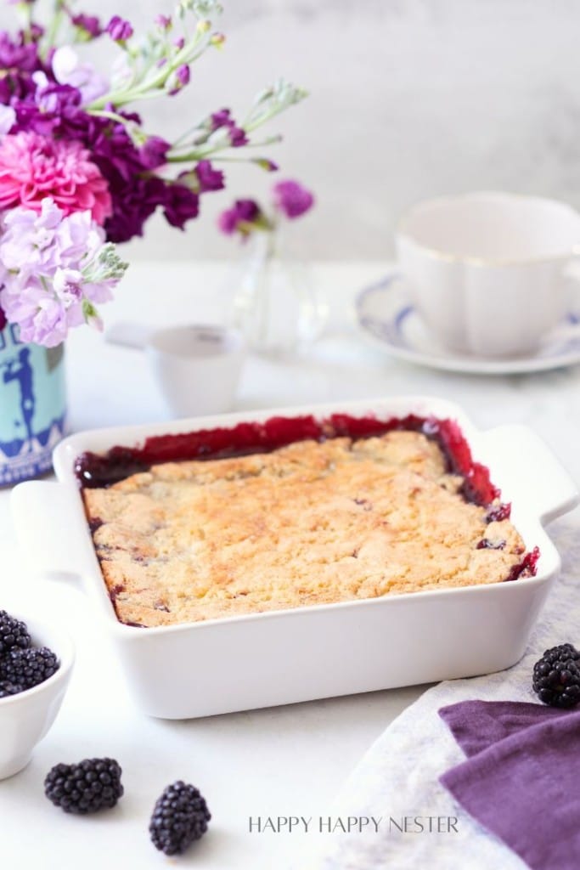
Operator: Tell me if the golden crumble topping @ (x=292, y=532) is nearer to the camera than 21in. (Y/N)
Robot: N
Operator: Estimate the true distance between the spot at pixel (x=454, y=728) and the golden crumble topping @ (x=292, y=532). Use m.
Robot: 0.132m
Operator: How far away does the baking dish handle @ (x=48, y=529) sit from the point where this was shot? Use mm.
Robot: Around 796mm.
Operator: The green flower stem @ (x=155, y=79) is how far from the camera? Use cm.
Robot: Depth: 86.1cm.
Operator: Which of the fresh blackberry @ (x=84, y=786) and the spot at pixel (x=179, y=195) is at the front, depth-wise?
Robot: Pretty sure it's the fresh blackberry @ (x=84, y=786).
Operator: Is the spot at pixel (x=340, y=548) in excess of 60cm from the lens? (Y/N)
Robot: Y
